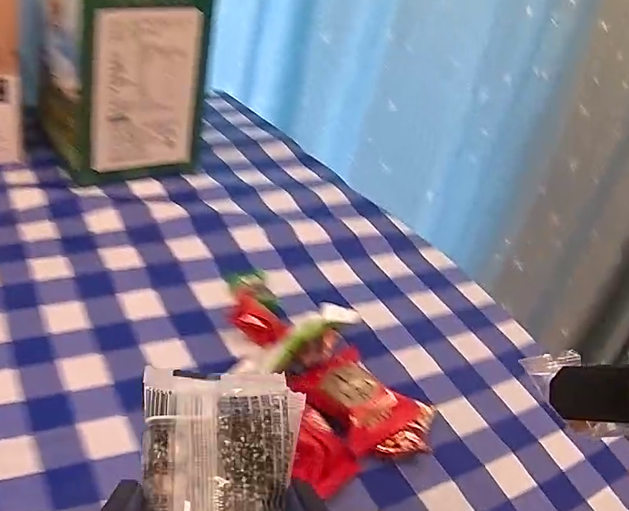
Estimate the camera's range to the spot at pixel (x=172, y=312). Answer in metres. Tell me briefly.
Maybe 0.423 metres.
Now find how far the spot at pixel (x=169, y=174) is from the spot at pixel (x=172, y=312). Answer in metres. Tell me briefly.
Straight line: 0.208 metres.
Camera distance of the spot at pixel (x=194, y=257)? Answer in metres. Tell me briefly.
It's about 0.483 metres away.
what depth is the spot at pixel (x=498, y=274) at
Answer in metres. Tell me briefly.
Somewhere near 1.342 metres.
